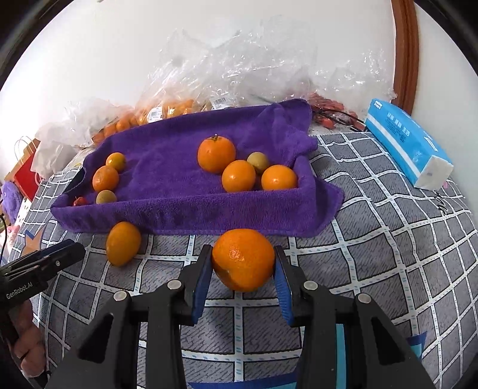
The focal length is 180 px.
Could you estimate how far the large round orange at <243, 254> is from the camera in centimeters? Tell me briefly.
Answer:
Roughly 9.8 centimeters from the viewpoint.
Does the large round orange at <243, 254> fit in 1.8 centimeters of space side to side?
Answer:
Nope
